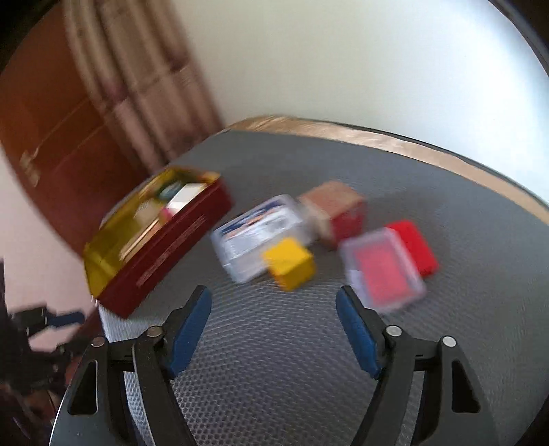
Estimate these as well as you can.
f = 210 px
Find which of the spot at (286, 241) and the spot at (326, 115) lies farther from the camera. the spot at (326, 115)
For this image, determine the depth of the spot at (163, 109). 68.1 centimeters
Is the spot at (219, 126) nearer to the point the photo was taken from than the spot at (323, 388)? Answer yes or no. no
What's the distance from my viewpoint to the spot at (150, 127)? 69.6 centimeters
Based on this photo, what's the distance between the spot at (323, 388) and the spot at (286, 241)? 12.9 centimeters
How far away does the spot at (315, 353) sit from the point where this was shot? 14.6 centimeters
